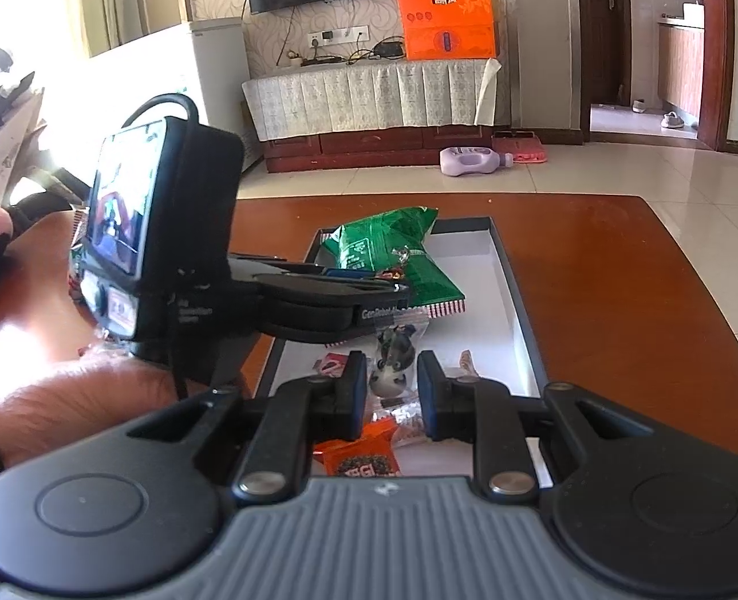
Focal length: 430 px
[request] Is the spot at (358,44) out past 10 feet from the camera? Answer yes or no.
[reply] No
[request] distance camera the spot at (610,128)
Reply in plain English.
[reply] The camera sees the spot at (610,128) at a depth of 7.4 feet.
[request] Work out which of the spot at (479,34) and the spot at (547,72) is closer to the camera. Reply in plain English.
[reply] Comparing how far the spot at (479,34) and the spot at (547,72) are from the camera, the nearer is the spot at (479,34).
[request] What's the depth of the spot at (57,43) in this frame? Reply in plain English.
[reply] The distance between the lens and the spot at (57,43) is 5.2 feet.
